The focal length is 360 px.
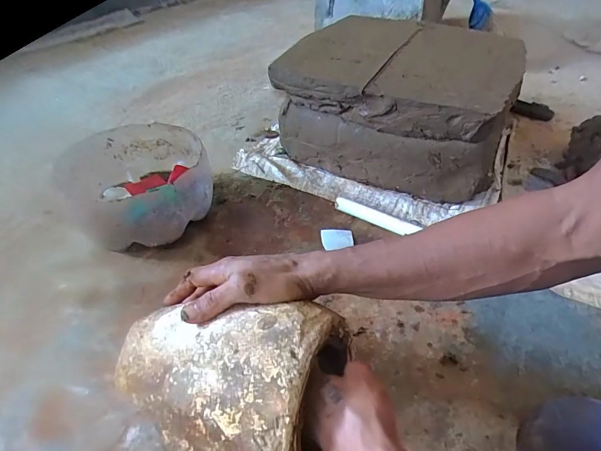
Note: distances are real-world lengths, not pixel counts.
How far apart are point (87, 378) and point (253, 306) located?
0.943 ft

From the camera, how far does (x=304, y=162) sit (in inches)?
31.44

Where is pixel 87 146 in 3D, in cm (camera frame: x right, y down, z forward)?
(-39.1, -14.5, 67.0)

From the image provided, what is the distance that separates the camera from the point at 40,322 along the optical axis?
52.8 centimetres

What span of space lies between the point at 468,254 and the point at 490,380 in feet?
0.744

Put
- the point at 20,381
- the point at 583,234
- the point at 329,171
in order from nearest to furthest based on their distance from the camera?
the point at 583,234 → the point at 20,381 → the point at 329,171

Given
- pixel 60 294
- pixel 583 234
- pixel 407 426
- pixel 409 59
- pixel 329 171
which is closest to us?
pixel 583 234

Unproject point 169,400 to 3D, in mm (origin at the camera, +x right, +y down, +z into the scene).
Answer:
(-113, 151, 315)

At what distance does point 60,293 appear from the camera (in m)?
0.563

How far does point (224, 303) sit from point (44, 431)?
291mm

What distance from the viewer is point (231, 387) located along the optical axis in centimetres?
28.4

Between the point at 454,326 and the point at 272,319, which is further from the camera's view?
the point at 454,326

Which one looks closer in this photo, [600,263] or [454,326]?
[600,263]

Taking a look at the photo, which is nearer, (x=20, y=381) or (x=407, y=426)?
(x=407, y=426)

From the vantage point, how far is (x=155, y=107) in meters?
1.049

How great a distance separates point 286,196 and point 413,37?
1.296ft

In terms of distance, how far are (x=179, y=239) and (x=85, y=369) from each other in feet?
0.752

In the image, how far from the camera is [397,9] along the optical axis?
3.586 feet

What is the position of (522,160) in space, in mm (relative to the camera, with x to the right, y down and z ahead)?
(474, -140, 777)

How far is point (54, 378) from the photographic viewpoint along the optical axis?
0.464 metres

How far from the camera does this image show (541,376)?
0.452 meters

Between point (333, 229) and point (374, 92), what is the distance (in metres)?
0.235

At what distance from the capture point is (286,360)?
11.14 inches
